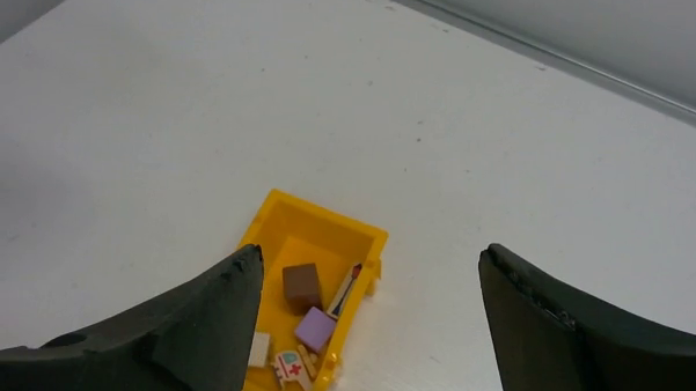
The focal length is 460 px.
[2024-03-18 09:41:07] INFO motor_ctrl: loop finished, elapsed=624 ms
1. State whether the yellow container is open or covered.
The yellow container is open at the top.
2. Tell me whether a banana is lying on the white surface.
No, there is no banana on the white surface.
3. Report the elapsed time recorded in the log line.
624 ms
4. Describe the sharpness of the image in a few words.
Slightly soft and low-resolution
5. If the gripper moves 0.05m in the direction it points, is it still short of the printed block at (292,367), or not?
yep
